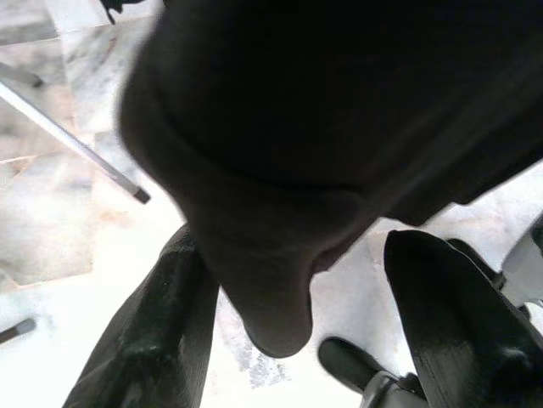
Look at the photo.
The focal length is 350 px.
**Question:** Looking at this photo, what's the depth of pixel (338,284) in cm? Roughly is fine. Just the number.
**Answer:** 67

**Question:** Need depth of pixel (80,68) from the camera. Answer in cm. Roughly is fine. Just the number.
**Answer:** 90

**Question:** Checking: how far is pixel (9,192) from my camera right now in cm? Roughly is fine. Just the number.
**Answer:** 82

**Question:** Work out how far pixel (81,246) is from the camera's viewpoint. Answer in cm. Roughly is fine. Just the number.
**Answer:** 76

**Question:** Tell me how far into the scene pixel (16,384) sits, measured from the camera. Answer in cm. Roughly is fine. Just the number.
**Answer:** 70

**Question:** Distance of pixel (64,209) from the lens in cm? Roughly is fine. Just the number.
**Answer:** 79

**Question:** What depth would a depth sensor at the camera report for pixel (18,223) in cm? Roughly is fine. Just the number.
**Answer:** 79

